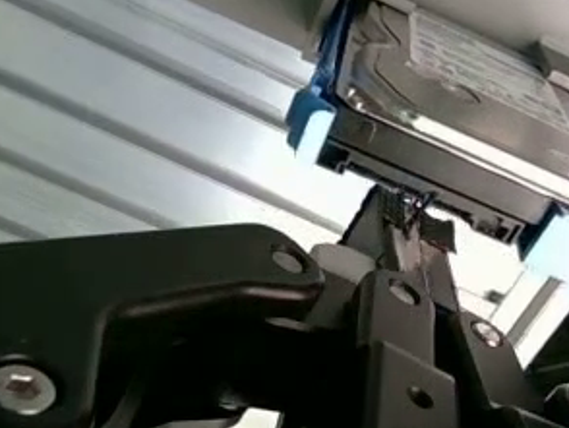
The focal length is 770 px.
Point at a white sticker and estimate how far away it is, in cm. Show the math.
Position in the image: (446, 51)
Edges: (411, 37), (558, 103)
Size in the image = √((558 − 411)² + (103 − 37)²) = 161 px
True size ≈ 5.9 cm
Depth = focal length × true size ÷ size in the image = 770 × 5.9 ÷ 161 = 28.2 cm
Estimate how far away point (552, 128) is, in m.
0.25
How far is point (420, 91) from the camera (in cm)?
22.4
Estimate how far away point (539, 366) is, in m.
1.45
